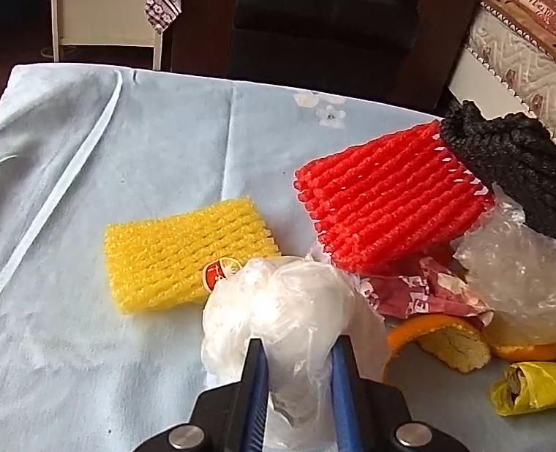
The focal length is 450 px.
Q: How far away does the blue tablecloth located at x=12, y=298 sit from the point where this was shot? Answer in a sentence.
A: It's 18.4 cm away.
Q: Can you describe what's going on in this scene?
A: A dark two-fingered gripper is at a crumpled, whitish plastic bag on a pale blue cloth. Around it are yellow and red foam mesh pieces, a black textured piece, clear plastic, some orange peel and crumpled wrappers. Behind the cloth there is dark furniture and part of a light-coloured frame.
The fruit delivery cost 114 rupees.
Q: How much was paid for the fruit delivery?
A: The fruit delivery cost 114 rupees.
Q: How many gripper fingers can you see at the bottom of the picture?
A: Two fingers
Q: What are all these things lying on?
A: They are lying on a light blue cloth with creases and a small pale flower design.
